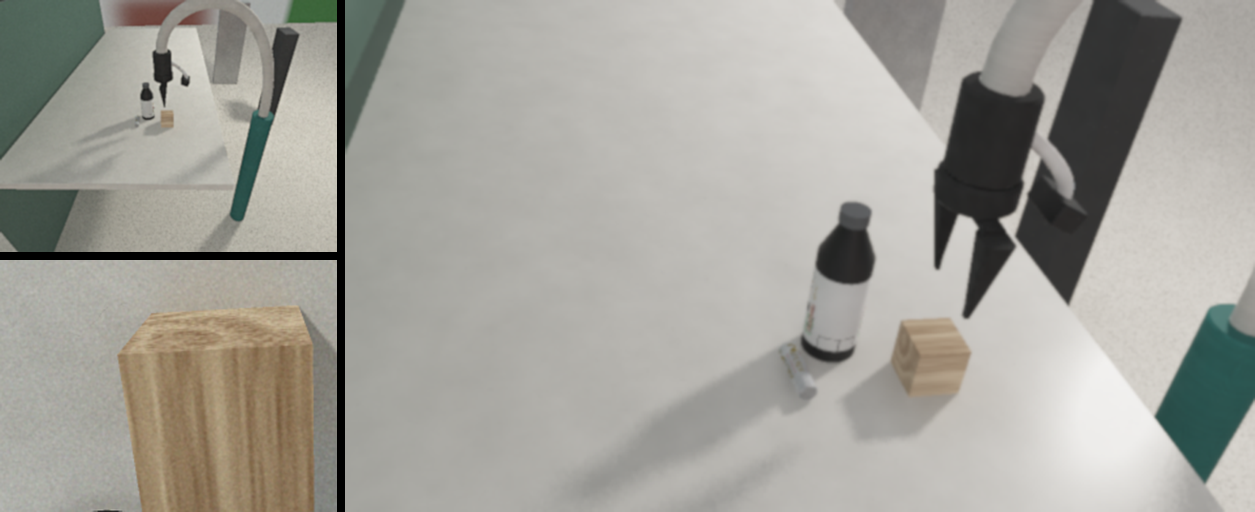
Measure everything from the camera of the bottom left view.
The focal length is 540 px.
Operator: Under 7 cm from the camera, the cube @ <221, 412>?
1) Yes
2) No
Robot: 2
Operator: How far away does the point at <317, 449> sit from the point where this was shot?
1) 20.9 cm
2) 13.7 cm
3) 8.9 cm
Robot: 1
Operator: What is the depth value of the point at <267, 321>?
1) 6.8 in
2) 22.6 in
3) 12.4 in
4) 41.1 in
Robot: 1
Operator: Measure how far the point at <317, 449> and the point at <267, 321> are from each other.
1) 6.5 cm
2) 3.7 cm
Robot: 1
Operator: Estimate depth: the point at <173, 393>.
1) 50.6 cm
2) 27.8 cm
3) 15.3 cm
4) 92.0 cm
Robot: 3
